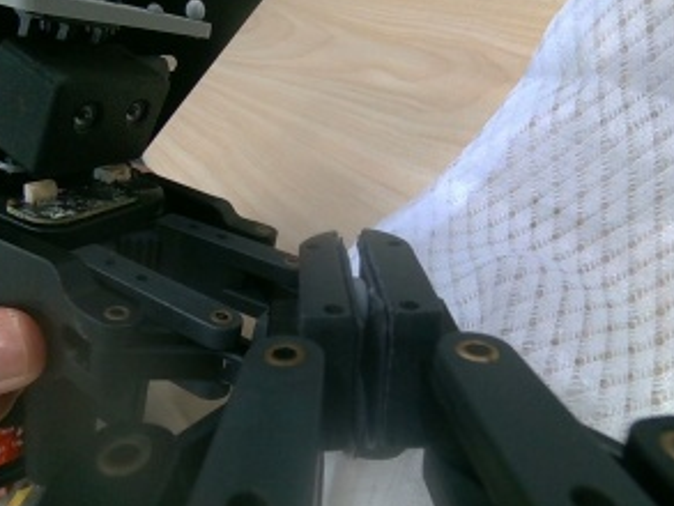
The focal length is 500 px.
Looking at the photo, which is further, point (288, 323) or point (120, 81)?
point (120, 81)

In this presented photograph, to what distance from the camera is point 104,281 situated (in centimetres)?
11.0

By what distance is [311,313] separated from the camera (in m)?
0.076

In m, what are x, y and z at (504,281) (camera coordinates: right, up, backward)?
(0.052, -0.009, -0.159)

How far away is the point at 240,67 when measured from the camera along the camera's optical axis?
34.8cm

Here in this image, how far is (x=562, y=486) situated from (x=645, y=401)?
0.315ft

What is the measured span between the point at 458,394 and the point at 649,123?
118 millimetres

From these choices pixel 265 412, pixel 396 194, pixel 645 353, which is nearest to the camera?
pixel 265 412

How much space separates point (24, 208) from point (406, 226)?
0.126m

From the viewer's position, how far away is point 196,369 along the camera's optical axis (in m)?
0.105

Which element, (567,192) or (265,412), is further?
(567,192)

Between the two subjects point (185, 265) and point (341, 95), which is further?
point (341, 95)

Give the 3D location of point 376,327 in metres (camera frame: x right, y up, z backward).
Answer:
(0.006, -0.012, -0.080)

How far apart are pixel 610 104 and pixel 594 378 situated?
7.6cm

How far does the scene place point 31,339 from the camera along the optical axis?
107 mm

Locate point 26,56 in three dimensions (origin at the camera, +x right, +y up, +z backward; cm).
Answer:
(-7.5, 4.8, -11.5)

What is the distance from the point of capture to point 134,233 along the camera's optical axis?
0.147 m

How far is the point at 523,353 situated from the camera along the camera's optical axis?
146mm

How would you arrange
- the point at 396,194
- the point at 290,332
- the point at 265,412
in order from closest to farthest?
the point at 265,412
the point at 290,332
the point at 396,194

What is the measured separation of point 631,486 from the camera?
0.159ft

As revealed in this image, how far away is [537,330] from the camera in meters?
0.146

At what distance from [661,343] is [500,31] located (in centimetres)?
14.8
